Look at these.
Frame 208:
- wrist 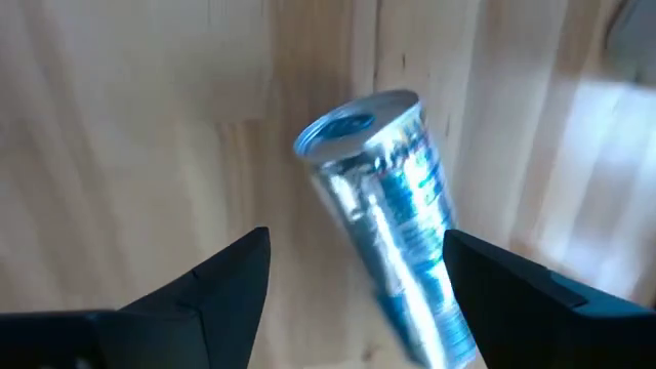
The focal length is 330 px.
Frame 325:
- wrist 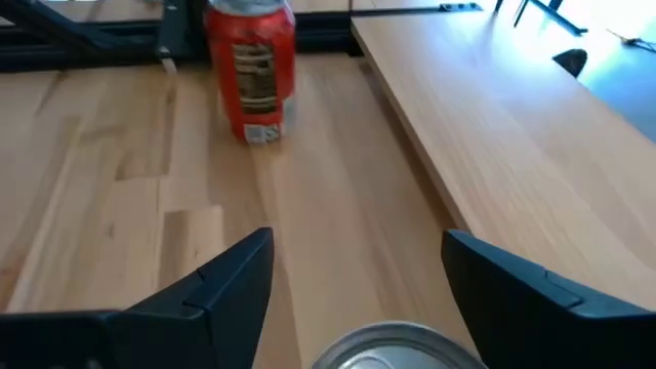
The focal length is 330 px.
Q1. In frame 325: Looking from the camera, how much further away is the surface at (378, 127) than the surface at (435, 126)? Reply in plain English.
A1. From the camera, the surface at (378, 127) is more distant than the surface at (435, 126) by 2.4 inches.

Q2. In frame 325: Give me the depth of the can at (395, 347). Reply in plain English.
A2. The distance between the lens and the can at (395, 347) is 7.9 inches.

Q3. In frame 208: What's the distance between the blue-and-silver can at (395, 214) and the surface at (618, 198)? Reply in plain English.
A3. The estimated distance from the surface at (618, 198) to the blue-and-silver can at (395, 214) is 7.3 inches.

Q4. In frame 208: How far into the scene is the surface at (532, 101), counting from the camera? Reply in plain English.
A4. The distance from the camera to the surface at (532, 101) is 6.7 inches.

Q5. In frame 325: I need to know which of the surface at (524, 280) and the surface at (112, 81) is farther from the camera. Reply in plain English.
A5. Ranking the surface at (524, 280) and the surface at (112, 81) by depth, the farther comes out as the surface at (112, 81).

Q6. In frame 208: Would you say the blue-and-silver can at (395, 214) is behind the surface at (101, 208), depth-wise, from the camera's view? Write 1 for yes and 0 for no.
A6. 0

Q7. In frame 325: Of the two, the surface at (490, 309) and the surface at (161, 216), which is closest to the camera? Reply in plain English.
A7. Comparing the surface at (490, 309) with the surface at (161, 216), the nearer to the camera is the surface at (490, 309).

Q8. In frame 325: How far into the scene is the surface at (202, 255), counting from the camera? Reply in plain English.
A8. From where the picture was taken, the surface at (202, 255) is about 9.4 inches away.

